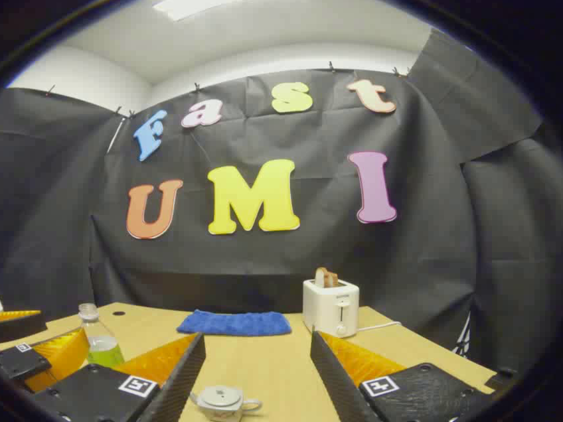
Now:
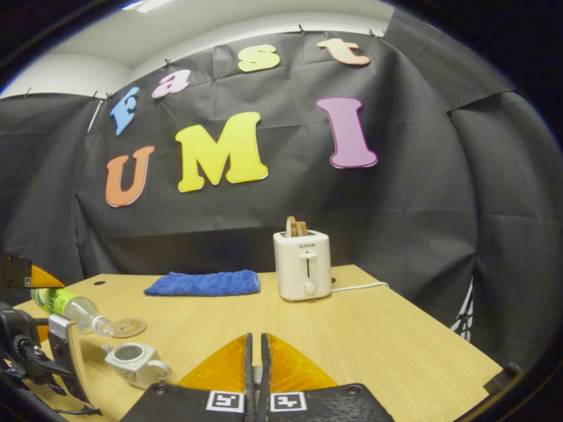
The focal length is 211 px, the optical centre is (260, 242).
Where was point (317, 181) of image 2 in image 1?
[344, 234]
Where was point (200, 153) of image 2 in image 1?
[233, 197]
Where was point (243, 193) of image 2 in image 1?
[274, 241]
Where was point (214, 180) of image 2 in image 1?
[247, 226]
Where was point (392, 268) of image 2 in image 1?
[401, 308]
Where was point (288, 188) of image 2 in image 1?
[318, 239]
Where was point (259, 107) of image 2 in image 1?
[292, 154]
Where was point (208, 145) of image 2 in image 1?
[242, 190]
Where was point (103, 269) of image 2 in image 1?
[116, 296]
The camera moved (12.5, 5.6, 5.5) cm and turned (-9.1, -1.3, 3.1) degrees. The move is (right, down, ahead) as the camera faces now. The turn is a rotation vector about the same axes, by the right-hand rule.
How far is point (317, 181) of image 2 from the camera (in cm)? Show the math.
Same point in image 1: (344, 234)
Lens distortion: too large to triangulate
Depth: about 63.0 cm
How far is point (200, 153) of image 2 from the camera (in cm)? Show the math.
Same point in image 1: (233, 197)
Lens distortion: too large to triangulate
Depth: about 72.2 cm
